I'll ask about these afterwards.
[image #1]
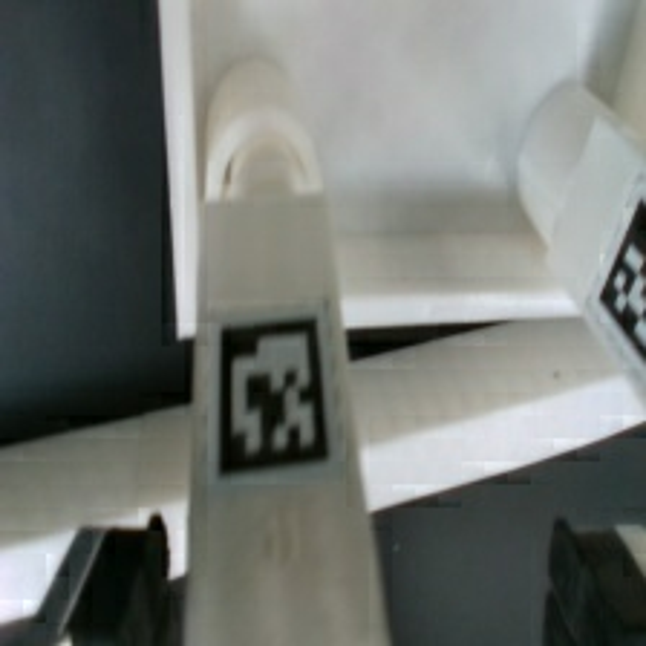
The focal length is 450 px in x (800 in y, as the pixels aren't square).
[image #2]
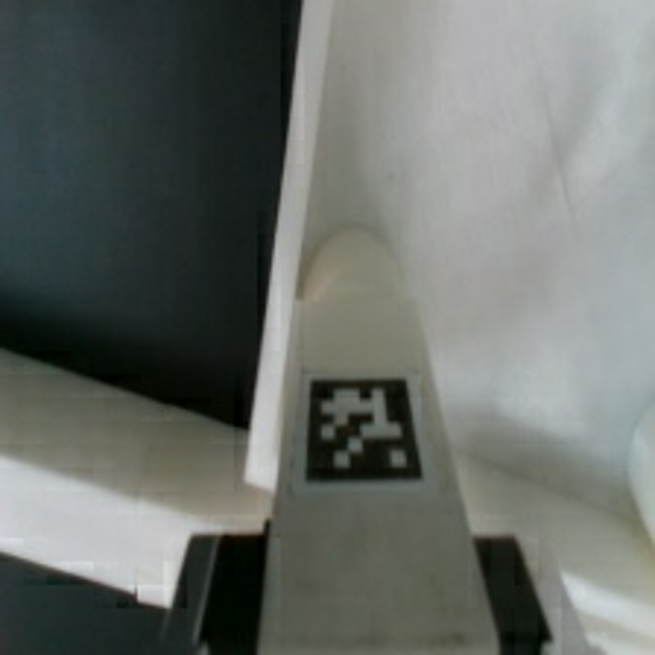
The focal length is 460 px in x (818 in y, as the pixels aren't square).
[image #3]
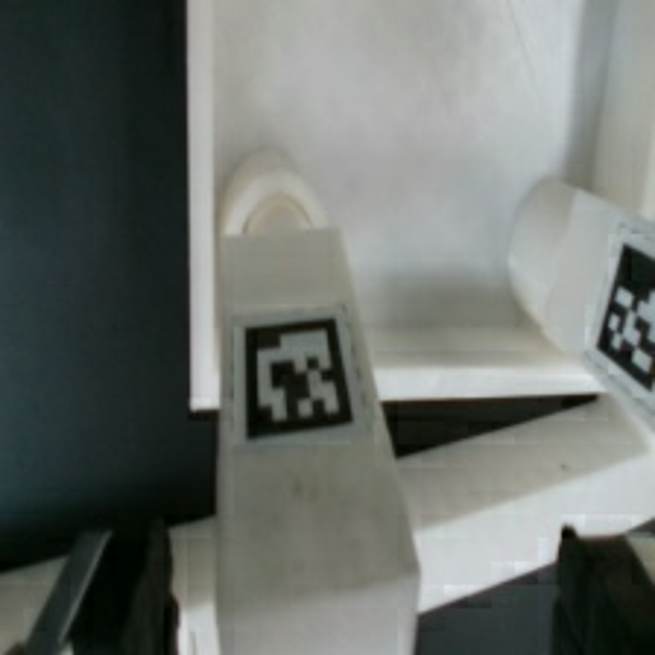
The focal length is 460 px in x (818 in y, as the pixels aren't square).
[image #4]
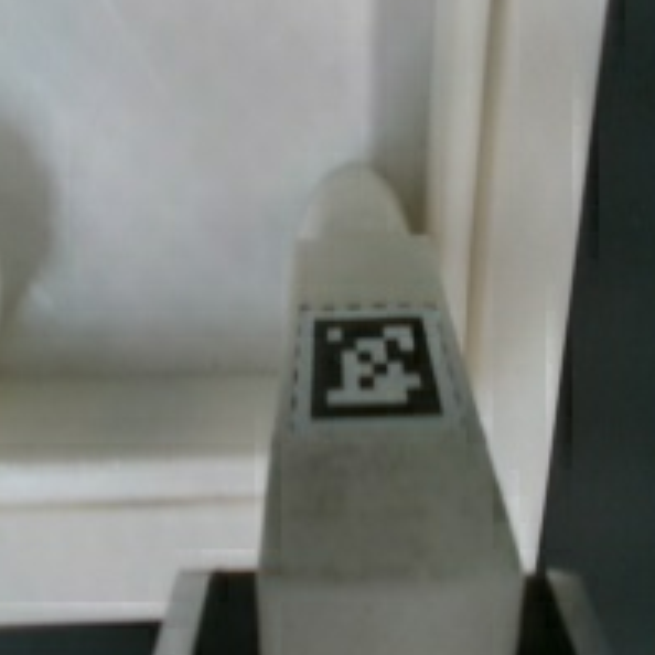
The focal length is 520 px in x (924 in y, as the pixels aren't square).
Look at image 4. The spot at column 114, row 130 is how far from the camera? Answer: Approx. 14.3 centimeters.
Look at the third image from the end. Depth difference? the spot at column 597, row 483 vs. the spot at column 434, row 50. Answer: Approx. 3.3 centimeters.
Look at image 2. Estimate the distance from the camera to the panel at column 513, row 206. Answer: Approx. 13.9 centimeters.
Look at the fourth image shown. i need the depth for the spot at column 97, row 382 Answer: Approx. 15.9 centimeters.
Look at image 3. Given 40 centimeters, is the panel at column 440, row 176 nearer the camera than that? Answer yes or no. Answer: Yes.
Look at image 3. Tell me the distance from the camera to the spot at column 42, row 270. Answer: Approx. 14.9 centimeters.
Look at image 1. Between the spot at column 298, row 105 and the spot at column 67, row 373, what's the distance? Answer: Approx. 10.1 centimeters.
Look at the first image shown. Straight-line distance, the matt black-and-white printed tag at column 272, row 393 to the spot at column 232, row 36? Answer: Approx. 7.9 centimeters.
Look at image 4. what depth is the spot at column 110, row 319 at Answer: Approx. 15.6 centimeters.
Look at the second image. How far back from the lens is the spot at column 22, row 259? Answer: Approx. 14.7 centimeters.
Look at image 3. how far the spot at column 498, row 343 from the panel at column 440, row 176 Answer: Approx. 4.4 centimeters.
